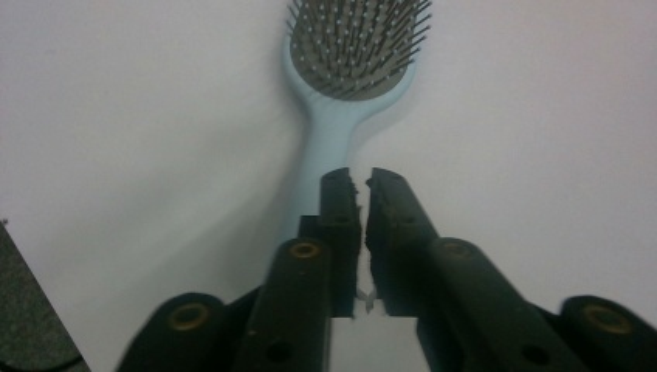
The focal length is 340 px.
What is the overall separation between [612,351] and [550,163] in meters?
0.164

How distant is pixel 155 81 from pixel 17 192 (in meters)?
0.089

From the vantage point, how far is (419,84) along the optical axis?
193 millimetres

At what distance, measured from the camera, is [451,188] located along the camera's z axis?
0.595ft

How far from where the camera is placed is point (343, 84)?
166 millimetres

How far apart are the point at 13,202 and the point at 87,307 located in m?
0.067

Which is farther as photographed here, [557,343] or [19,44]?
[19,44]

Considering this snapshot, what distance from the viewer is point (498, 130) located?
189 mm

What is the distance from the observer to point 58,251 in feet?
0.541

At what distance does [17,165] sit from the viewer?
173mm

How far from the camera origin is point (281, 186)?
177mm

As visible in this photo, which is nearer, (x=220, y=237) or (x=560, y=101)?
(x=220, y=237)

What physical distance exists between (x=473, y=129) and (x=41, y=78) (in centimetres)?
24.0

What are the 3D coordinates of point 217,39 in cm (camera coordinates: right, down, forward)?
(-6.4, -8.4, 19.2)

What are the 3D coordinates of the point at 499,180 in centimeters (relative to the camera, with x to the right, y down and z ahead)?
(9.4, -0.3, 18.3)

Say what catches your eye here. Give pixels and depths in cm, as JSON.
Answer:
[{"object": "light-blue hairbrush", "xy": [341, 93], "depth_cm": 16.7}]

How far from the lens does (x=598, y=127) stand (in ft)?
0.633
